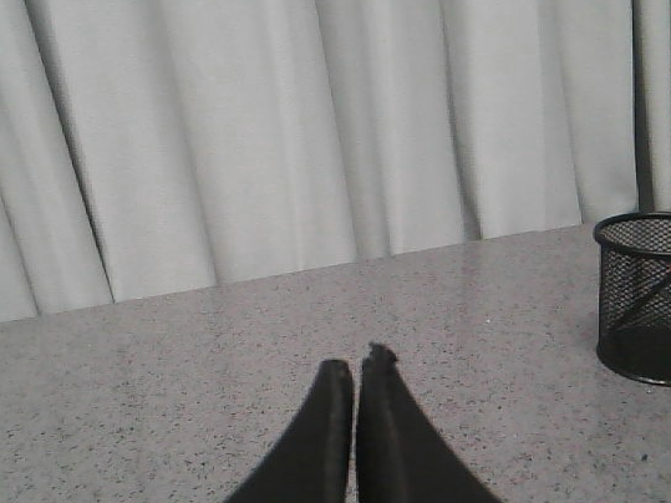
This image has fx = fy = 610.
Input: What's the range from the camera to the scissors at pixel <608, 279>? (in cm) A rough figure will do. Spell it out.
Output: Not in view.
